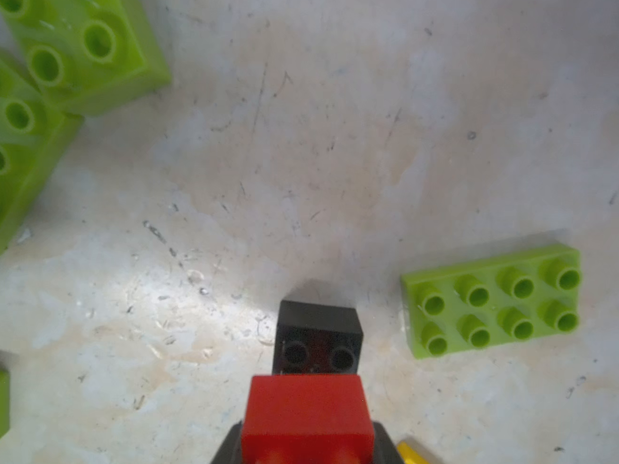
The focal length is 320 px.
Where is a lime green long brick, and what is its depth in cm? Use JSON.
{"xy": [478, 305], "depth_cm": 11.9}
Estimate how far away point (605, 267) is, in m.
0.13
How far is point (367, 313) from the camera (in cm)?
13.3
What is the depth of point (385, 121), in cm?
11.3
